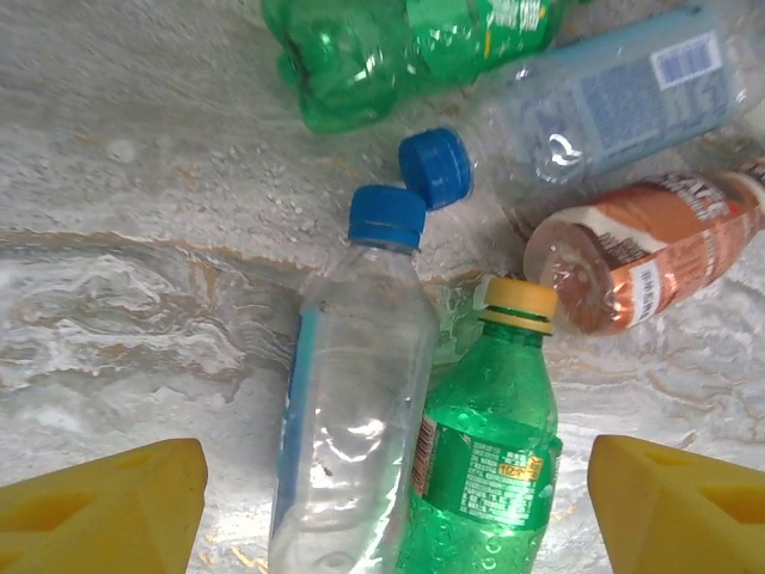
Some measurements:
(1) Seen from in front of a backlit sign showing this photo, does the brown bottle at (646,251) appear to the right or left of the green yellow-capped bottle at (490,462)?
Solution: Right.
(2) If this photo were printed on clear film and viewed from the back, would the green yellow-capped bottle at (490,462) be on the left or right of the brown bottle at (646,251)?
Solution: Right.
(3) If this photo were flipped upside down, would the brown bottle at (646,251) appear above the green yellow-capped bottle at (490,462)?
Solution: No.
